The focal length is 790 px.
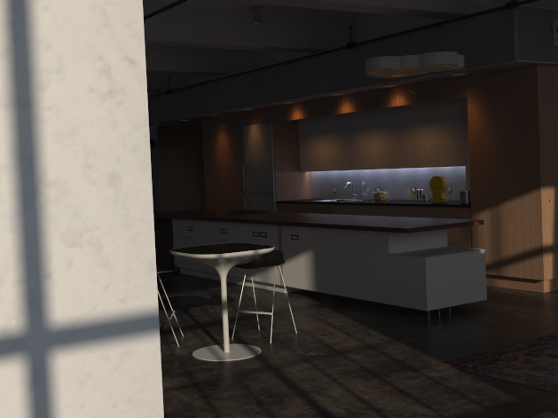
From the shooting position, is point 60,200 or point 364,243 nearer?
point 60,200

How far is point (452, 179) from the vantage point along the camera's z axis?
37.9 ft

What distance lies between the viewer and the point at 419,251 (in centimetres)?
861

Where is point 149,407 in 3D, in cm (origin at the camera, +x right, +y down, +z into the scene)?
(-21, 32, 128)

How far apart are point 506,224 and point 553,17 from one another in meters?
2.53

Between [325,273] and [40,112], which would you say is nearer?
[40,112]

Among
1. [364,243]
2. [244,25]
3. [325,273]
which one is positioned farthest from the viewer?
[244,25]

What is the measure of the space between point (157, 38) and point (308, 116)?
3229mm

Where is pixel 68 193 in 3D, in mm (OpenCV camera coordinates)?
(-322, -25, 1193)

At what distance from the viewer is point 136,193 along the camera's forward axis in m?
1.26

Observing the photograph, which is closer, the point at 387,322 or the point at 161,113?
the point at 387,322

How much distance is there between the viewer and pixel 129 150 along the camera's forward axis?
1249 mm

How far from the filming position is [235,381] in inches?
241

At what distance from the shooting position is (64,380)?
1196 millimetres

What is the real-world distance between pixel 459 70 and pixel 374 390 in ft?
16.9

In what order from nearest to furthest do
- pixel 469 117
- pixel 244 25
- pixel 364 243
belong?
pixel 364 243
pixel 469 117
pixel 244 25

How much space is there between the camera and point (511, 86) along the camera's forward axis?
9621 millimetres

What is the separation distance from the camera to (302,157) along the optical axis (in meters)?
14.1

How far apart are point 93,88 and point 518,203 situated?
903cm

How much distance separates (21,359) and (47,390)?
65 millimetres

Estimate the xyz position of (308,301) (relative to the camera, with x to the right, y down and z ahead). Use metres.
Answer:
(0.35, 1.12, 9.60)

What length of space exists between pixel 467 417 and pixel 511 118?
5436 millimetres

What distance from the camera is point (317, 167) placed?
1381cm
